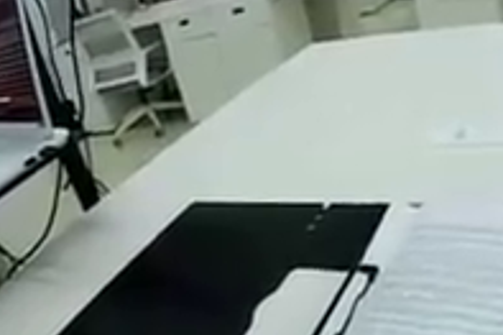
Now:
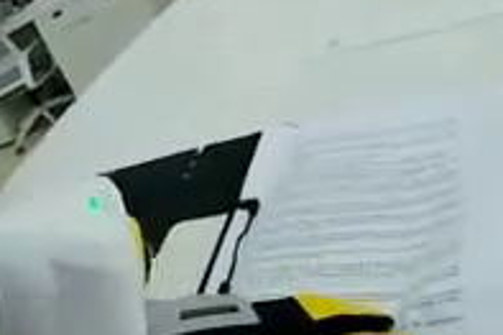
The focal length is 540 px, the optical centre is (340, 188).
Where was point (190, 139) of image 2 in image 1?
[315, 193]
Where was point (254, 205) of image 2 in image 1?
[373, 271]
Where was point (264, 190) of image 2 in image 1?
[383, 259]
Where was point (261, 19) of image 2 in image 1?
[394, 89]
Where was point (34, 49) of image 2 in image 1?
[154, 50]
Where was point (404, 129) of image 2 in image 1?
out of view
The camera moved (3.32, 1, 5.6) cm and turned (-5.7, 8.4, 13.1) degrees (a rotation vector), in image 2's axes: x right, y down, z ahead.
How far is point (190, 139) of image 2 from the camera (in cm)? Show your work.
Match in image 1: (315, 193)
Lens distortion: too large to triangulate
Estimated depth ≈ 52.9 cm
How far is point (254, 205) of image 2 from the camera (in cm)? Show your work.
Match in image 1: (373, 271)
Lens distortion: small
Without the rotation = (373, 271) rotated by (5.7, -8.4, -13.1) degrees = (306, 216)
Parallax in x = 306 - 254 = 52 px
Pixels from centre = 306 - 340 = -34 px
Depth = (focal length × move right - pixels from centre × move ahead) / parallax = (540 × 3.32 - (-34) × 5.6) / 52 = (1792.8 - (-190.4)) / 52 = 1983.2 / 52 = 38.1 cm
